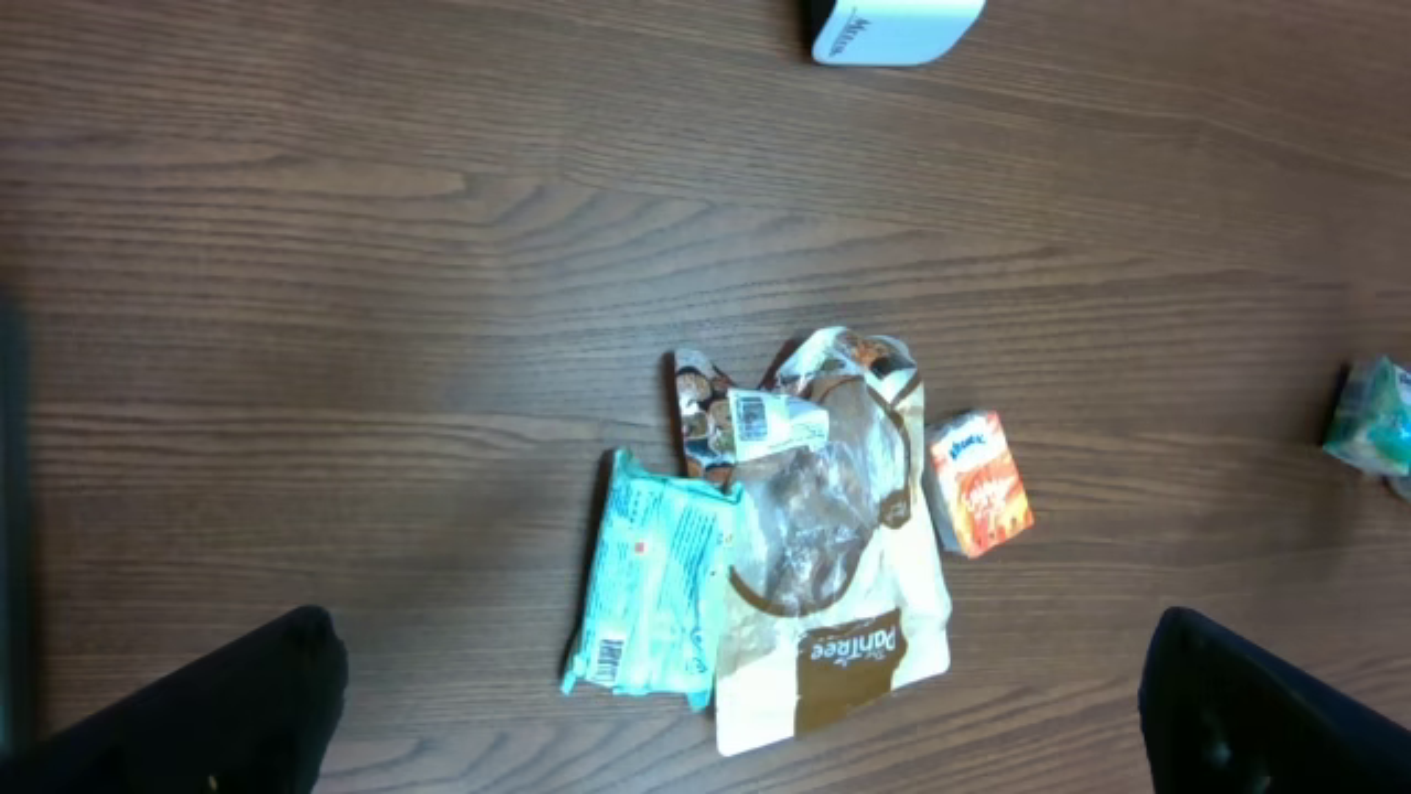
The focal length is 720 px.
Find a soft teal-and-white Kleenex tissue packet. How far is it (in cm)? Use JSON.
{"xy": [653, 614], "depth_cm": 36.3}
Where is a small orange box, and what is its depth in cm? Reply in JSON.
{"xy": [977, 497], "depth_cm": 41.3}
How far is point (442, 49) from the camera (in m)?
0.360
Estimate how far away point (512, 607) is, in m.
0.367
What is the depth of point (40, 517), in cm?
31.2
